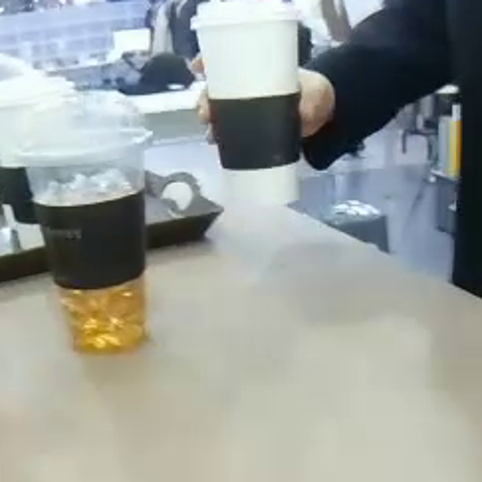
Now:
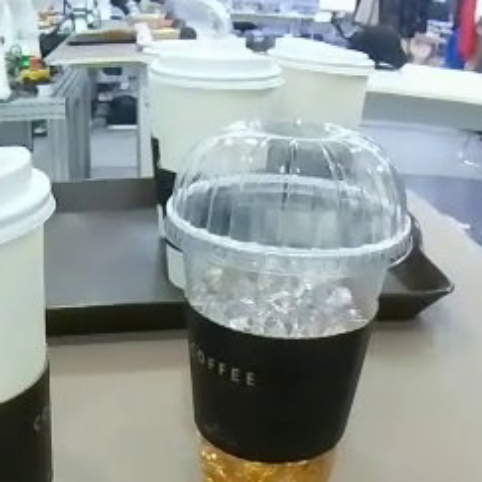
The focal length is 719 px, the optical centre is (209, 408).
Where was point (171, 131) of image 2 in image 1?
[6, 142]
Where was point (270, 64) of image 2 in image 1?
[66, 82]
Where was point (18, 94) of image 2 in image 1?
out of view
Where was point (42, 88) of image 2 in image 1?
out of view
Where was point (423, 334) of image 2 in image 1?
[209, 244]
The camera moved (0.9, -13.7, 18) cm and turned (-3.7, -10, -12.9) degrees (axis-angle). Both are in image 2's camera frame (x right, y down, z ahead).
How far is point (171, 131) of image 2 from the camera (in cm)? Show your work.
Match in image 1: (6, 142)
Lens distortion: too large to triangulate
Depth ~ 47.0 cm
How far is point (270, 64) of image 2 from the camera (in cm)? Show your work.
Match in image 1: (66, 82)
Lens distortion: too large to triangulate
Depth ~ 44.1 cm
